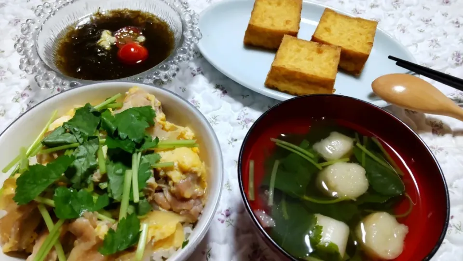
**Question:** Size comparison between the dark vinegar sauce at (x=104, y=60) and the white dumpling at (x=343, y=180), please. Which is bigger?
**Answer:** The dark vinegar sauce.

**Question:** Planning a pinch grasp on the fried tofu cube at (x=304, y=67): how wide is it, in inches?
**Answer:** 2.1 in.

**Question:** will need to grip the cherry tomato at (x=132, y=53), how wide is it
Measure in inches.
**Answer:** 0.9 in.

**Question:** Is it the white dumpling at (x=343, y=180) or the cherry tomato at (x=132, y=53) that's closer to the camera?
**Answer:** The white dumpling.

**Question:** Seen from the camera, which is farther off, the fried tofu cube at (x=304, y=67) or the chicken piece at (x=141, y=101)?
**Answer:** The fried tofu cube.

